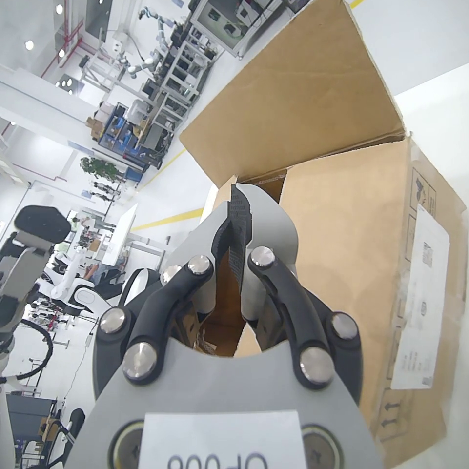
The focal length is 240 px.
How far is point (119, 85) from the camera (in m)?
4.98
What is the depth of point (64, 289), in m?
1.82
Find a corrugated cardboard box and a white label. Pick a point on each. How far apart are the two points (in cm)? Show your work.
Corrugated cardboard box: at (313, 96), depth: about 19.9 cm
White label: at (415, 366), depth: about 15.1 cm
Gap across the image: about 21.5 cm
Depth gap = 19.9 - 15.1 = 4.8 cm
Straight-line distance = sqrt(gap across the image^2 + depth gap^2) = sqrt(21.5^2 + 4.8^2) = 22.0 cm
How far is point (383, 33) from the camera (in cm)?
125.6
